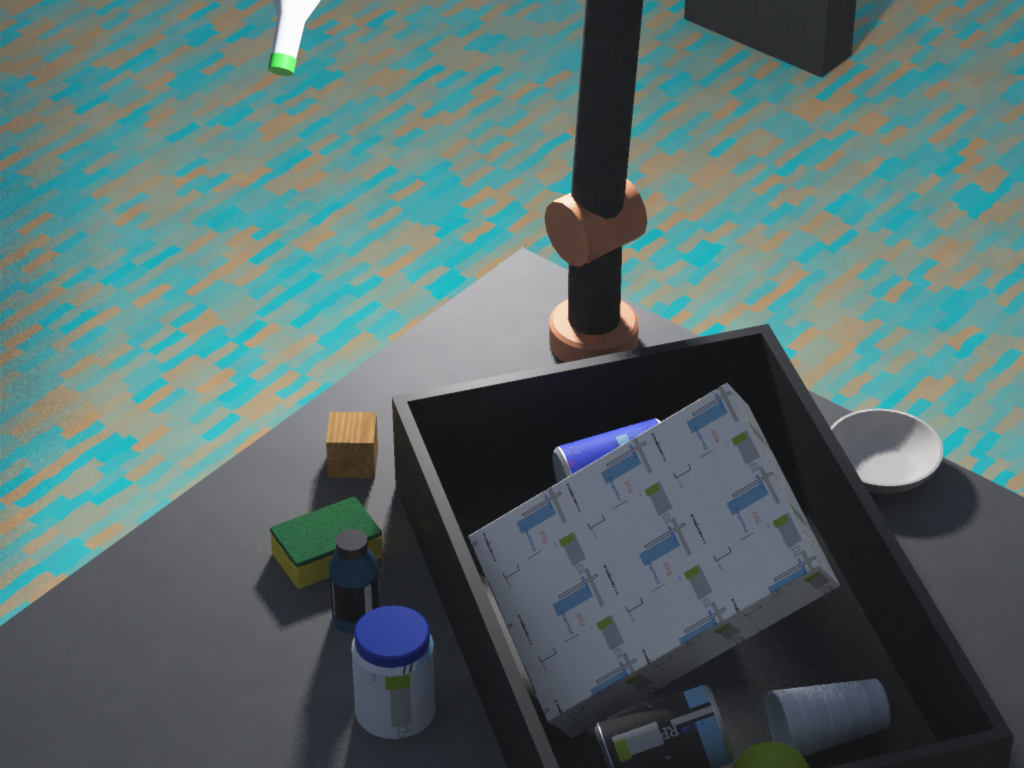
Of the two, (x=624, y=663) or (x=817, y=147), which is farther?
(x=817, y=147)

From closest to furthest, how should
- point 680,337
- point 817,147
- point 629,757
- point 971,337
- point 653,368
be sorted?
1. point 629,757
2. point 653,368
3. point 680,337
4. point 971,337
5. point 817,147

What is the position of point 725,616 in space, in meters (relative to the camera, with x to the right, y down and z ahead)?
(0.191, 0.208, 2.444)

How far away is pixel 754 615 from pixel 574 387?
40.6 cm

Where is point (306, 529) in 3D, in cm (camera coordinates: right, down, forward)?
(-20.3, 14.4, 270.1)

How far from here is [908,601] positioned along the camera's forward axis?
2528mm

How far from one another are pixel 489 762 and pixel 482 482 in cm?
38.2

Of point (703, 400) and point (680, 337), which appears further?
point (680, 337)

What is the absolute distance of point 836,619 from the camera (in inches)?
104.21

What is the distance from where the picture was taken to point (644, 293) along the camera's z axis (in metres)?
4.029

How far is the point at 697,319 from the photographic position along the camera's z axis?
156.73 inches

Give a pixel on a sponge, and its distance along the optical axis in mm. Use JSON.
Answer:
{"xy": [317, 539], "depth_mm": 2690}

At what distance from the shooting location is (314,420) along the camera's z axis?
9.458 ft

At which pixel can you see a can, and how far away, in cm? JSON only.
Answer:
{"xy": [668, 734], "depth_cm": 242.3}

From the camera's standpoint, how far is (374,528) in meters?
2.701

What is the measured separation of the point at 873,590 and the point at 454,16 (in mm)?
2206

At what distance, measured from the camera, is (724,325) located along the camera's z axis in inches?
156.30

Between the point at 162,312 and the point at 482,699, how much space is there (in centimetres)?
156.9

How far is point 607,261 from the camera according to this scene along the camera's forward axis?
9.435 feet
